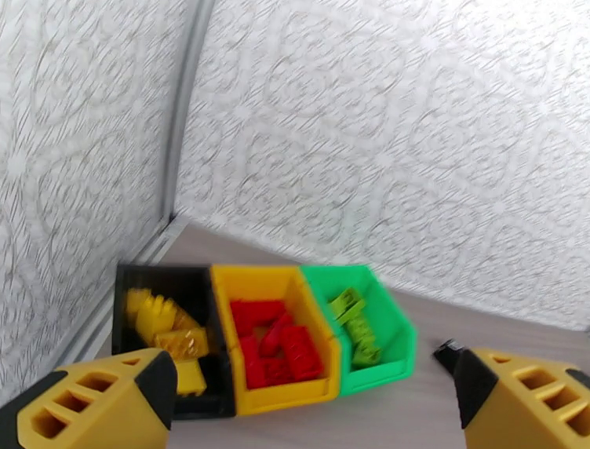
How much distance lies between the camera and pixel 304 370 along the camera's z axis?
1.158 ft

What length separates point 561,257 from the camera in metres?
0.563

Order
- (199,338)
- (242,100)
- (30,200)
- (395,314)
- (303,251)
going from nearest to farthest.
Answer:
(30,200)
(199,338)
(395,314)
(242,100)
(303,251)

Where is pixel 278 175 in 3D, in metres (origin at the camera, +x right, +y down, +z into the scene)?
(-0.027, -0.083, 0.558)

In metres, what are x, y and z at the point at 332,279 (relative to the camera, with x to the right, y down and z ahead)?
(0.054, 0.080, 0.476)

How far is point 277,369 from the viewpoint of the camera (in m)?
0.357

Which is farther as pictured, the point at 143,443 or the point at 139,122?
the point at 139,122

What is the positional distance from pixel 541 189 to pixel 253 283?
567mm

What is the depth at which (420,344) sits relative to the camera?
1.671ft

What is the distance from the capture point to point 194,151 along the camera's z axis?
1.828 feet

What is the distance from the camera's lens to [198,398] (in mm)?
279

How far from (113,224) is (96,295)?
0.376 ft

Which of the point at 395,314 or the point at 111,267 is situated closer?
the point at 395,314

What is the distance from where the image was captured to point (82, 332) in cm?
35.5

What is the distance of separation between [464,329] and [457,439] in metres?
0.272

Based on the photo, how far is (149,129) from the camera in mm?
468

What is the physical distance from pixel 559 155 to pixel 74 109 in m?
0.786

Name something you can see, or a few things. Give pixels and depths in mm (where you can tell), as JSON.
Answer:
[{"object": "yellow bin", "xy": [256, 277], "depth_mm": 422}, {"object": "green bin", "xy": [381, 364]}, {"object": "black bin", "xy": [162, 273], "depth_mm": 369}]
